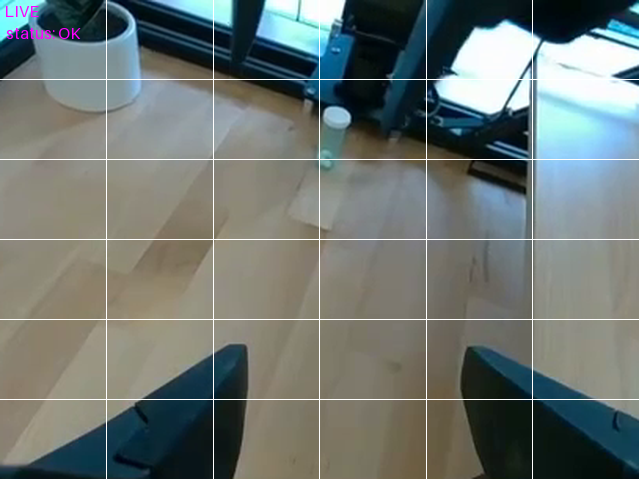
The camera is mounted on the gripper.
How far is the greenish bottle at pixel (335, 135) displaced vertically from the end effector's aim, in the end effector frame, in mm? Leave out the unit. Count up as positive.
+25
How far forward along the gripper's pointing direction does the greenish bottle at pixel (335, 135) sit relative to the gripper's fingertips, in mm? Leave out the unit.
438
